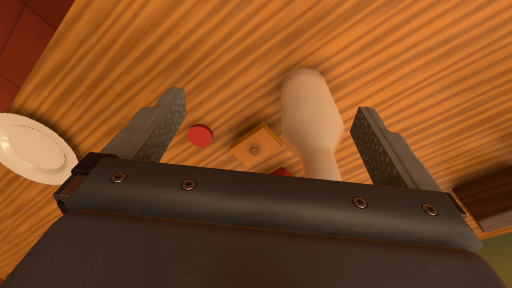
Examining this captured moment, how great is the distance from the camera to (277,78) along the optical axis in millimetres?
472

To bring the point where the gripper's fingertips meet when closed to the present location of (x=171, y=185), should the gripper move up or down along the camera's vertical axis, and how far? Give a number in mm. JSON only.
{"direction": "down", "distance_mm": 34}

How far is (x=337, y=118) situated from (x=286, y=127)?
70 millimetres

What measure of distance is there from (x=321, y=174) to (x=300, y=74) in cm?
23.6

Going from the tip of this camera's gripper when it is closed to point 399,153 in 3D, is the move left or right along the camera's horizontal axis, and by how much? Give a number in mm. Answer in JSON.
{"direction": "right", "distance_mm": 59}

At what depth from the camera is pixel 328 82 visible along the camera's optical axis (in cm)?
47.0

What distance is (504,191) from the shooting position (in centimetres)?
51.4

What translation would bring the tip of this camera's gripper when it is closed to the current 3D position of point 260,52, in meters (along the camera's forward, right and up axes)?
(0.284, -0.001, 0.144)

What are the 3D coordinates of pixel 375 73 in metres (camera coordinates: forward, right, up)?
(0.455, 0.221, 0.130)

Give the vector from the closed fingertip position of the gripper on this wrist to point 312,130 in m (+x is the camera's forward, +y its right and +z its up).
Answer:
(0.154, 0.064, -0.005)

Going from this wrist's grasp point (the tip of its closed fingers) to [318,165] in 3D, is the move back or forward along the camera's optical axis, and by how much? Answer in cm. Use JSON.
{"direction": "forward", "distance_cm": 11.0}

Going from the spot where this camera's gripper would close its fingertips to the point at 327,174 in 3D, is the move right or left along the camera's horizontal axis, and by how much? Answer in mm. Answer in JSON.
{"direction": "right", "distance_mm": 66}

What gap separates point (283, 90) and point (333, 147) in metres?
0.167

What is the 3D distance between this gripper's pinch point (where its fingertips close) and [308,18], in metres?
0.320

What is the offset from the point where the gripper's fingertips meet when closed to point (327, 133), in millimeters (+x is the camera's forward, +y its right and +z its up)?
(152, 82, -9)

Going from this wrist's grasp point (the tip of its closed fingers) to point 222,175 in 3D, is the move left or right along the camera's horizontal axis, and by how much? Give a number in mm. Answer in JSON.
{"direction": "left", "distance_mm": 20}

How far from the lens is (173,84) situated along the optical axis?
494 mm

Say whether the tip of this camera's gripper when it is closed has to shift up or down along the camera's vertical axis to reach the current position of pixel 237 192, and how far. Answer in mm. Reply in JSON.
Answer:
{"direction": "down", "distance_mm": 36}

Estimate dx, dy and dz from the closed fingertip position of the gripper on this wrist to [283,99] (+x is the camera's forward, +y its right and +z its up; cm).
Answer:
(25.2, 3.7, 5.3)

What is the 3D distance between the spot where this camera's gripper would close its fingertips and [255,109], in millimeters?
356
